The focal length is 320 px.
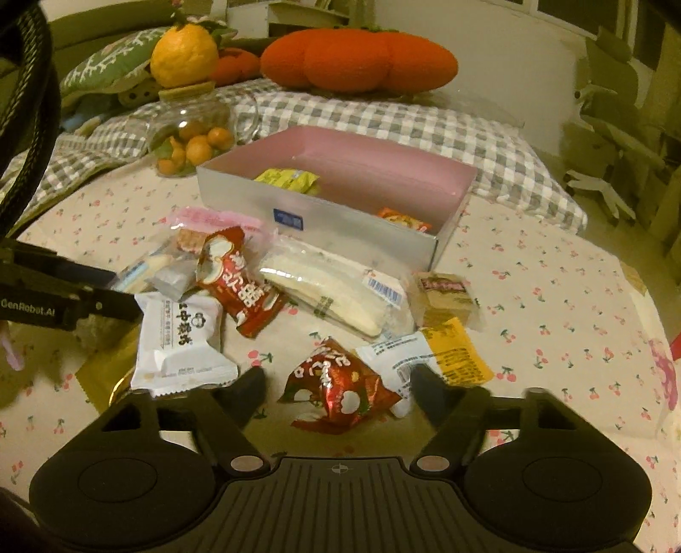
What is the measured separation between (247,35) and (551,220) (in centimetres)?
148.0

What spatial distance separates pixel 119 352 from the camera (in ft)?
0.532

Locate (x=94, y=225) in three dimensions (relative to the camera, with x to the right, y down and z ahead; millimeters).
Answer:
(-294, -82, 288)

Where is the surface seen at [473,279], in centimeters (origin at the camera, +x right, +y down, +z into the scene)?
(11.2, -1.2, 25.4)

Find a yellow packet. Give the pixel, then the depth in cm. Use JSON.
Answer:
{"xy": [287, 179], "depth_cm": 31.1}

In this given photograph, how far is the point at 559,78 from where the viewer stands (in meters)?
1.309

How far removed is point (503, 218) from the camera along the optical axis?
0.344 metres

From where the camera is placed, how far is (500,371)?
7.38 inches

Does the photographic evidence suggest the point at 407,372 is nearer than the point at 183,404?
No

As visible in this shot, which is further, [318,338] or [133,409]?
[318,338]

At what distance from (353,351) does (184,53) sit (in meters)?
0.398

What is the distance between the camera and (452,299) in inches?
8.07

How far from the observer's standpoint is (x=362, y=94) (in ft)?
1.519

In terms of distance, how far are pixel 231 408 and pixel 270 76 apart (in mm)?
558

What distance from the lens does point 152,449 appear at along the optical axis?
5.4 cm

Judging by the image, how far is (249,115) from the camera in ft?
1.413

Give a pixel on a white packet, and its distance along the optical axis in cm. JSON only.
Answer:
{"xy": [178, 340], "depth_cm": 16.1}

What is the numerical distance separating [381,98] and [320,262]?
1.367ft

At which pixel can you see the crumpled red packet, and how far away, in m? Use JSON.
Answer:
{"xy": [340, 389], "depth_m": 0.134}
